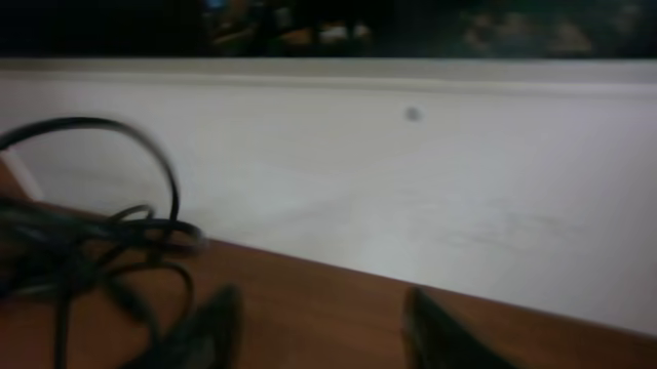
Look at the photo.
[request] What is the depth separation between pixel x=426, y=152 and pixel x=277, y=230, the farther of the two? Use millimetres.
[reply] 205mm
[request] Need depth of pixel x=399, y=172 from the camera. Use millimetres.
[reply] 504mm
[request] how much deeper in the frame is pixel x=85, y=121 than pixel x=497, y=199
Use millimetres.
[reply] 222mm
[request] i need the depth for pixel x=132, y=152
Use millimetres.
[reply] 705mm
